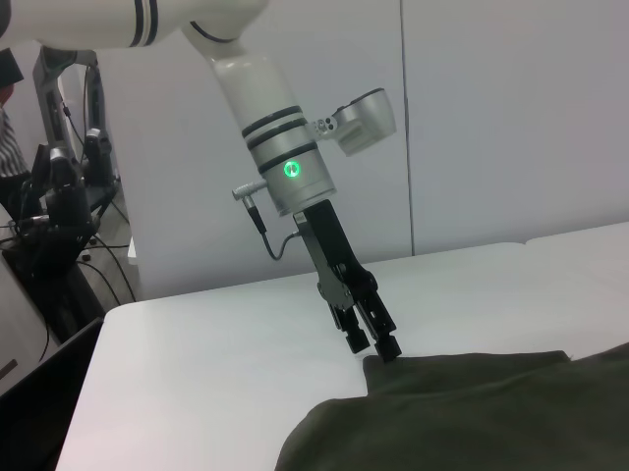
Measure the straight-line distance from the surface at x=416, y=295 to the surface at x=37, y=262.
126.1cm
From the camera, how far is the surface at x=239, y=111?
Estimated at 50.9cm.
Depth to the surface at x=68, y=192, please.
I'd say 146.5cm.
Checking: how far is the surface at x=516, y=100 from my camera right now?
I'd say 86.3cm.
